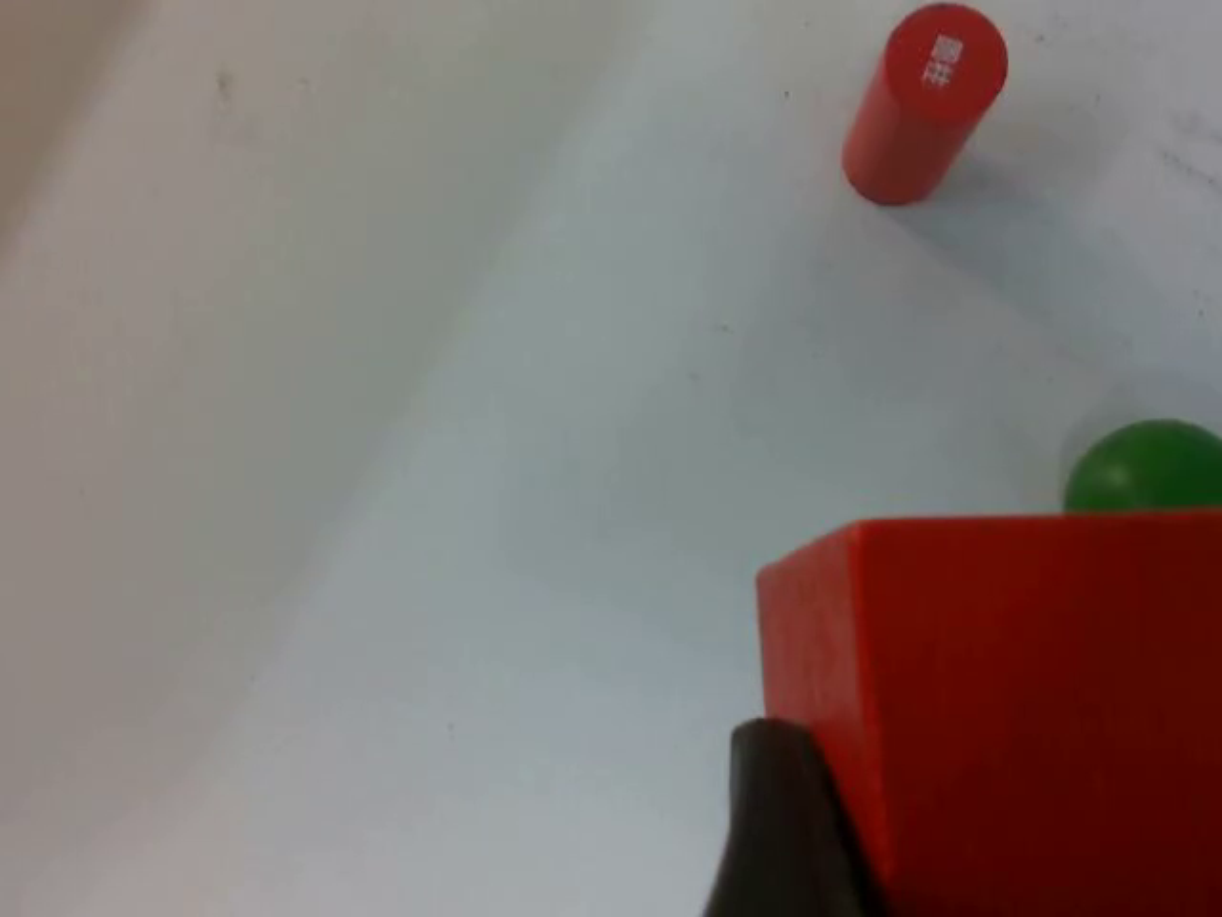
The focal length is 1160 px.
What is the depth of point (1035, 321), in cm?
32.1
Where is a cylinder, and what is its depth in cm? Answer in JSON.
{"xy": [925, 107], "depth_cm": 27.0}
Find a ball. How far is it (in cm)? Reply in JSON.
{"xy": [1148, 470], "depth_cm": 27.9}
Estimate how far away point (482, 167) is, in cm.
33.5
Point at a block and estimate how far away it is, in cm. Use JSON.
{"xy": [1030, 709], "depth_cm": 9.5}
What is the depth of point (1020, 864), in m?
0.091
